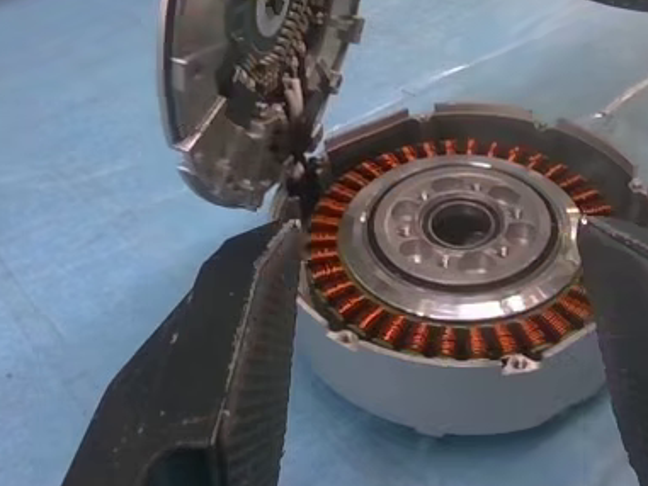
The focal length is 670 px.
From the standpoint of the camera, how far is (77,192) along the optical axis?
246 mm

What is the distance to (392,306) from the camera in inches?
5.81

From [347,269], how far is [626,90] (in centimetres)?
16.8

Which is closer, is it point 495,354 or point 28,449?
point 495,354

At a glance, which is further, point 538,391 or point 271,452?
point 538,391

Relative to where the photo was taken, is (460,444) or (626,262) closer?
(626,262)

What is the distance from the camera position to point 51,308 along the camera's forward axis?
204mm

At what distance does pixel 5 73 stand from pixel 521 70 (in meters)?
0.24

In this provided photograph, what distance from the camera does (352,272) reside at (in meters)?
0.16

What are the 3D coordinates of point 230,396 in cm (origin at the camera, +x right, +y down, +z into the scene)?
(-0.9, 1.5, 6.8)

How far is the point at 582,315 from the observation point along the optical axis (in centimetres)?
13.9

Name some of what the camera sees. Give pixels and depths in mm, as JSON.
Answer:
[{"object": "housing", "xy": [451, 245], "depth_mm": 159}]

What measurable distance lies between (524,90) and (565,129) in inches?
3.70

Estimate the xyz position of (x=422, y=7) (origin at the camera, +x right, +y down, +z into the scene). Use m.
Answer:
(0.051, -0.120, 0.334)

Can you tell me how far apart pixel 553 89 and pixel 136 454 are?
0.790 ft

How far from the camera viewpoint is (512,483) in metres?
0.15

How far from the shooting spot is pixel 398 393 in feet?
0.45

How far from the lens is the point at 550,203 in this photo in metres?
0.16
